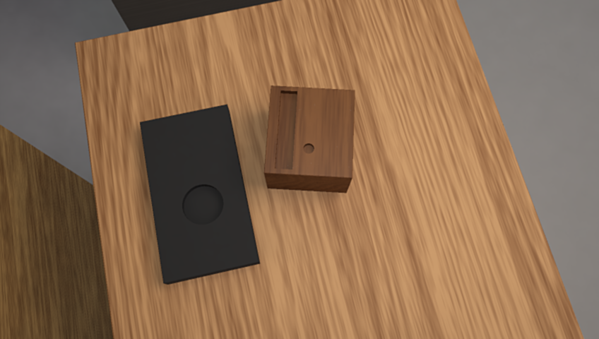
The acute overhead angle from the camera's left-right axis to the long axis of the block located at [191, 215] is 77 deg.
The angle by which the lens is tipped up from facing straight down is 16 deg.
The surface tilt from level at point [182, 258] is 0 deg.
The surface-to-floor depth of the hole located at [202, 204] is 1.0 cm.
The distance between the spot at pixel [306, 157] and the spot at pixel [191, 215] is 16.7 cm.
